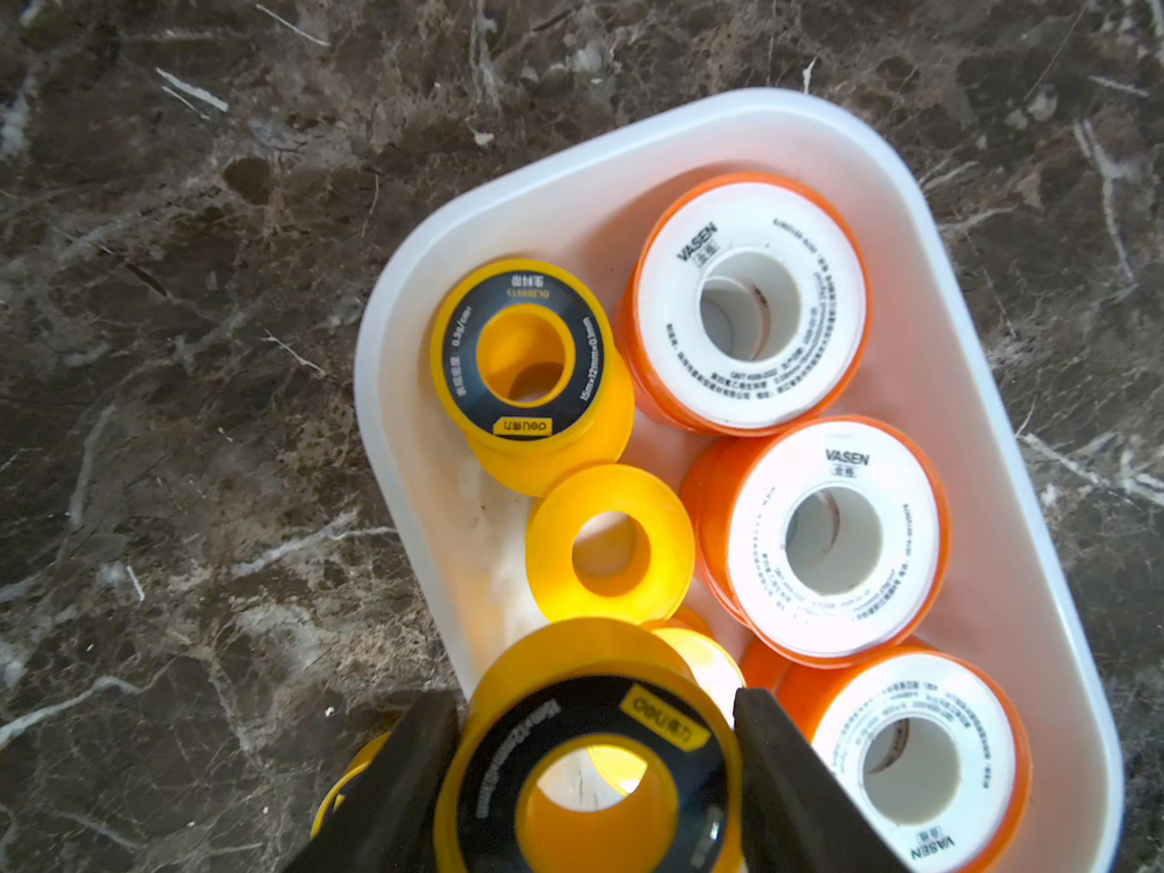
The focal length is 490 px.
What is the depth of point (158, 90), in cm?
17.5
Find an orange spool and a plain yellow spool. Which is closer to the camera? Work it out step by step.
Orange spool: at (764, 244), depth ≈ 14.5 cm
Plain yellow spool: at (642, 592), depth ≈ 16.5 cm
Depths: 14.5 < 16.5
Answer: orange spool
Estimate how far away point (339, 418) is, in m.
0.18
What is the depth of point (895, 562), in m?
0.15
